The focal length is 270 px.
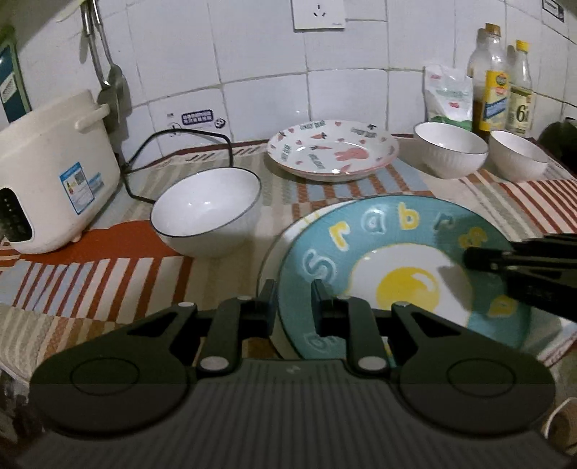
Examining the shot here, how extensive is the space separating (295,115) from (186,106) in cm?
20.5

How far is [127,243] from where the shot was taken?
30.8 centimetres

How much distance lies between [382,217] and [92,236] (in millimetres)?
395

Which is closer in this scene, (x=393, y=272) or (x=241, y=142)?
(x=393, y=272)

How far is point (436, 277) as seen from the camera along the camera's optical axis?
0.195 metres

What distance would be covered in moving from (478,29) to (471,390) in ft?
2.056

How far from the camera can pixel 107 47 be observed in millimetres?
335

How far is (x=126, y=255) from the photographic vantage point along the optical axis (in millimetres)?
289

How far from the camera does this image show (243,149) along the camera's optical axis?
47.6 cm

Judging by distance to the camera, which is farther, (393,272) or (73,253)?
(73,253)

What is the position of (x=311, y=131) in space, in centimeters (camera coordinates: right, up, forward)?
(3.6, 16.4, 46.4)

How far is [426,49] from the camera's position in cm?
38.4

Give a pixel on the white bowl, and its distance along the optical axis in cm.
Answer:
(205, 213), 30.1 cm

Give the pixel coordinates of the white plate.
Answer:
[284, 237]

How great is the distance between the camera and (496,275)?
0.165m

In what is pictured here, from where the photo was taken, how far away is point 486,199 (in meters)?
0.303

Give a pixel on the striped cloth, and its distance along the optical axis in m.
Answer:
(90, 274), 0.268 m

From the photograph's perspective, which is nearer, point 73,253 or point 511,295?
point 511,295

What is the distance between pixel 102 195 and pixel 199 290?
267mm

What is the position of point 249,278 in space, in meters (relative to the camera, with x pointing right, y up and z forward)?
(-0.040, -0.053, 0.253)
